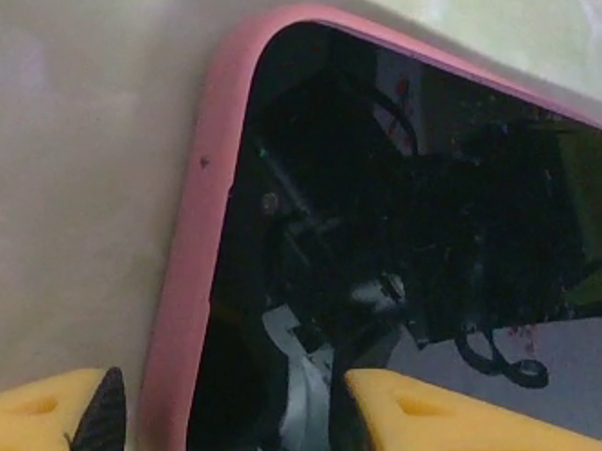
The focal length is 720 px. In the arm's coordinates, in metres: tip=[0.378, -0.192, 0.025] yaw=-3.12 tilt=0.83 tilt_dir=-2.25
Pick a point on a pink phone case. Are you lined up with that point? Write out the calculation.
Pink phone case: at (181, 316)
Spot straight below the gripper: (225, 357)
Offset right in the picture ≈ -0.005 m
Offset up in the picture ≈ 0.005 m
Picture right, in the arm's axes = (cos(yaw), sin(yaw)) = (cos(-3.12), sin(-3.12)) = (-1.000, -0.022)
Picture up, in the arm's axes = (-sin(yaw), cos(yaw)) = (0.022, -1.000)
Move = offset right × picture right + offset up × picture up = -0.005 × (-1.000, -0.022) + 0.005 × (0.022, -1.000) = (0.005, -0.005) m
Goal = tip + move = (0.378, -0.192) + (0.005, -0.005) = (0.383, -0.197) m
Length of the move = √(0.005² + (-0.005)²) = 0.007 m
Lined up (within 0.02 m)? 0.007 < 0.02, so yes
